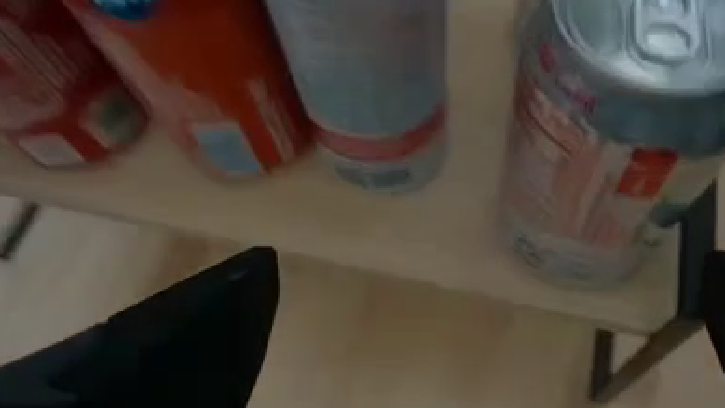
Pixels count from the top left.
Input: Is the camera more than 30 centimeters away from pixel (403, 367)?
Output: yep
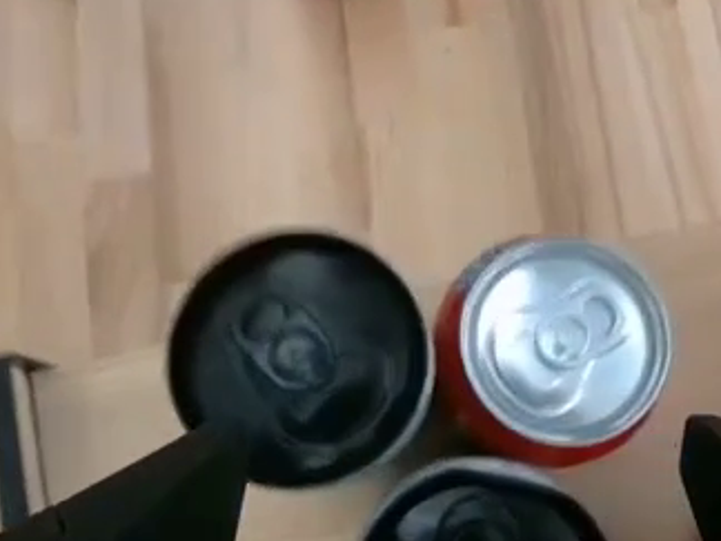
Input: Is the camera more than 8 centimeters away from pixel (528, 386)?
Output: yep
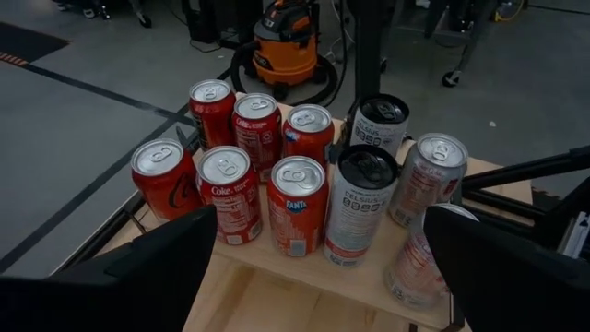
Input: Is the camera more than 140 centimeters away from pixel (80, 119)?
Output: yep
